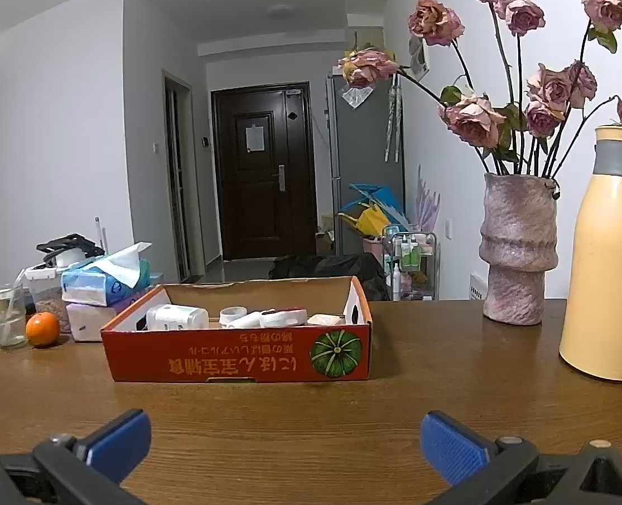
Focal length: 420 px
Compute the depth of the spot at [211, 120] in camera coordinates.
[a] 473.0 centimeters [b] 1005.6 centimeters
a
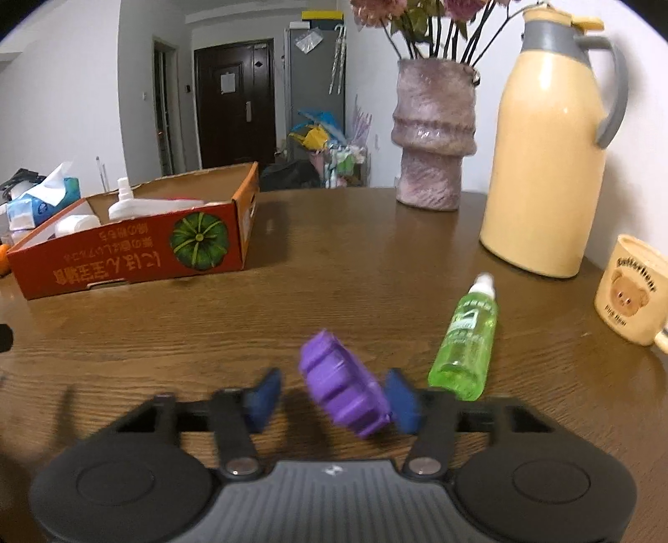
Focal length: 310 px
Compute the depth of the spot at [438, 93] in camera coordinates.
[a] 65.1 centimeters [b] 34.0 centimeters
b
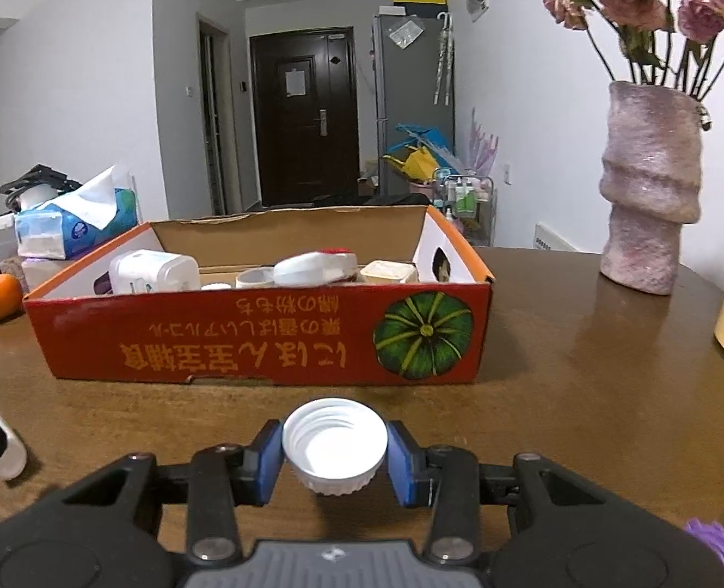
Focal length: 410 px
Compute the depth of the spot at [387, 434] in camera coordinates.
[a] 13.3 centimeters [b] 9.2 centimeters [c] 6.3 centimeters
a
